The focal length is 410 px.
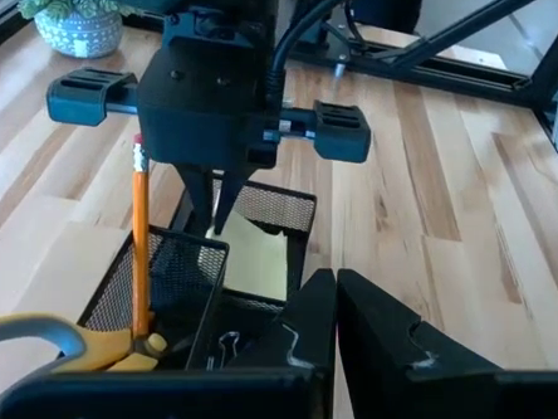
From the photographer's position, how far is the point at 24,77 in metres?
0.479

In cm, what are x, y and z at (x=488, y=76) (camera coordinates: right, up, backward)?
(33.4, 21.3, -63.0)

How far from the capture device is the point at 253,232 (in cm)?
36.5

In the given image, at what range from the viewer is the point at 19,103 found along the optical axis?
44.7 cm

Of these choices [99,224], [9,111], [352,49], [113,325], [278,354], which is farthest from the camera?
[352,49]

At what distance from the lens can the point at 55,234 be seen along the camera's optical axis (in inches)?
13.42

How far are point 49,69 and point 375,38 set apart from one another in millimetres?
460

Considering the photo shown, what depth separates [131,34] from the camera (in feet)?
1.911

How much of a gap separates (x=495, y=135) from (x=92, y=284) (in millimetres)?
523

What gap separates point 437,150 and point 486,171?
65 mm

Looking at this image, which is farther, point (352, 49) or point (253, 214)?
point (352, 49)

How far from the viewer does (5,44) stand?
20.44 inches

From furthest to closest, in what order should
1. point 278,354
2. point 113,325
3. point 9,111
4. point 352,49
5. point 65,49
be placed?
1. point 352,49
2. point 65,49
3. point 9,111
4. point 113,325
5. point 278,354

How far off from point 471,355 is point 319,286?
0.121 feet

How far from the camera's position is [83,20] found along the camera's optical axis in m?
0.473

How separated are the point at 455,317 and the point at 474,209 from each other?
0.486 feet

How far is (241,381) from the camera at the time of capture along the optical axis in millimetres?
34

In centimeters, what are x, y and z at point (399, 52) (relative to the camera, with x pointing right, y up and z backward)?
(17.7, 23.0, -59.0)

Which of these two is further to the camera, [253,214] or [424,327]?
[253,214]

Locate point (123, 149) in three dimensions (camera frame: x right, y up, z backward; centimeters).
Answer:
(-15.6, 6.1, -42.2)

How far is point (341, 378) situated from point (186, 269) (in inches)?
5.54

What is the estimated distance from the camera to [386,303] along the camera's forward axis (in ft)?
0.263

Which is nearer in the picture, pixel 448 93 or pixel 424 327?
pixel 424 327
